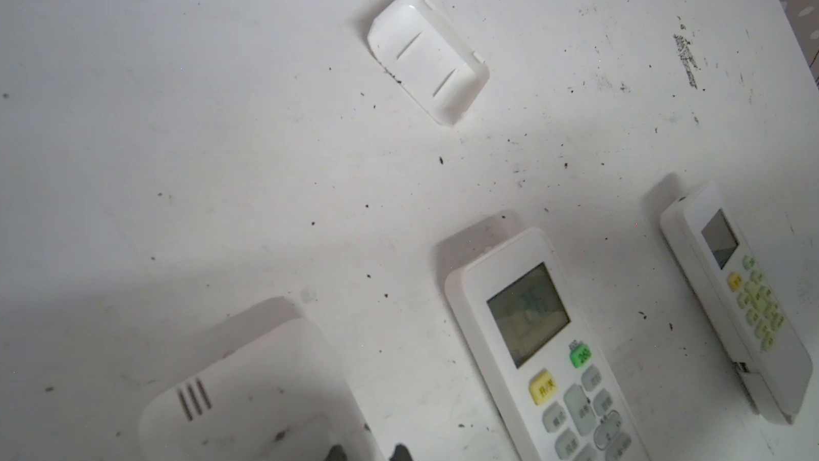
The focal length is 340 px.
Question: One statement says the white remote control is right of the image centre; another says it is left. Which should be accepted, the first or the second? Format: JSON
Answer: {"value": "the second"}

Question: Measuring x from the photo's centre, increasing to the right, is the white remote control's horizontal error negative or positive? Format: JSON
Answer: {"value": "negative"}

